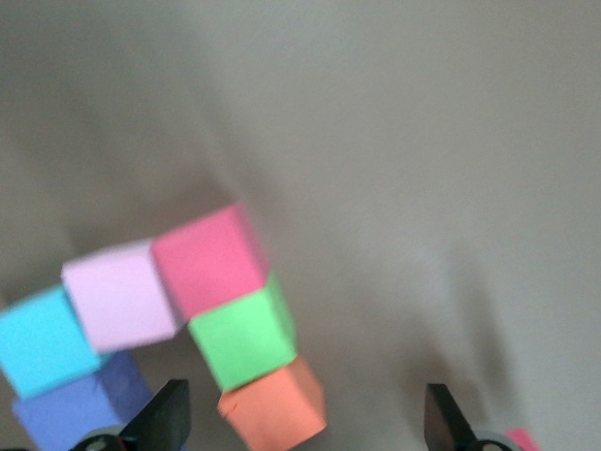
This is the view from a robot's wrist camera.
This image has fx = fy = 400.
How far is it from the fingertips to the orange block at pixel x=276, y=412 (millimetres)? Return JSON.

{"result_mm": 151}

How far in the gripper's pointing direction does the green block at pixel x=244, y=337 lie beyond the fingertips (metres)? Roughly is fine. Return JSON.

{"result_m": 0.12}

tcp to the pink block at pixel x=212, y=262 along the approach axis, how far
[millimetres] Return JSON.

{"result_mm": 113}

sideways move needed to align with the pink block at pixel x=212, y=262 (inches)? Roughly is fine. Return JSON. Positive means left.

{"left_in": 3}

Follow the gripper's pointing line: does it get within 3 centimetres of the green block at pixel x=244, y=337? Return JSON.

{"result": false}

